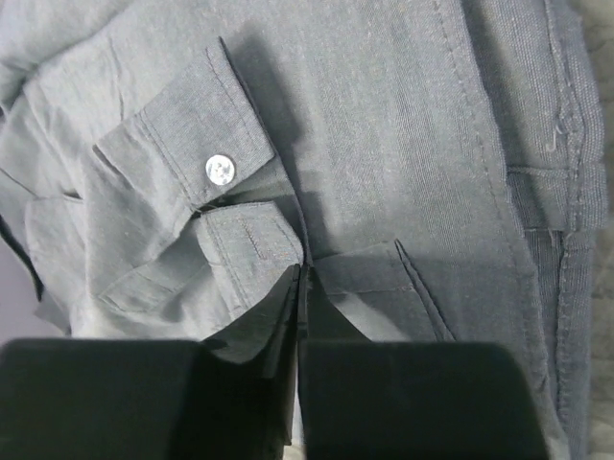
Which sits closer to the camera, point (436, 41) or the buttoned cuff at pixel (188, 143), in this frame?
point (436, 41)
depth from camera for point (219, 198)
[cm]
15.9 cm
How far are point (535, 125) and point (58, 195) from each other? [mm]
396 mm
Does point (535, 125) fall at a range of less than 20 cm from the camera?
yes
